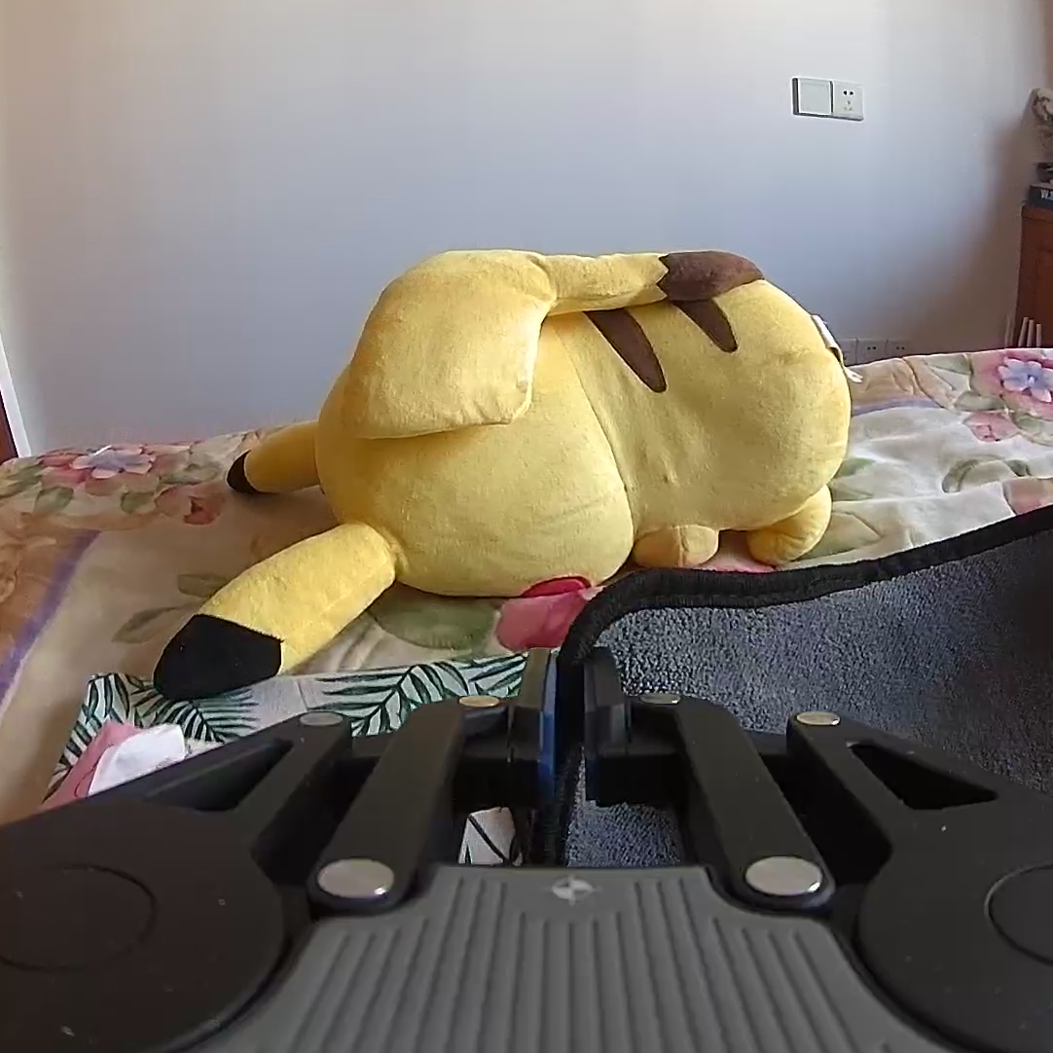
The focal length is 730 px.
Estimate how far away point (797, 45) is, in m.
1.262
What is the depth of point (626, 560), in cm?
51.4
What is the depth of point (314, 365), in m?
1.435
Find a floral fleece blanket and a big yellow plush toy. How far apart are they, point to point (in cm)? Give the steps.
Floral fleece blanket: pixel (30, 634), depth ≈ 39.2 cm
Big yellow plush toy: pixel (527, 418), depth ≈ 44.8 cm
Gap across the image ≈ 37.7 cm
Depth gap = 44.8 − 39.2 = 5.6 cm
Total distance = √(gap across the image² + depth gap²) = √(37.7² + 5.6²) = 38.1 cm
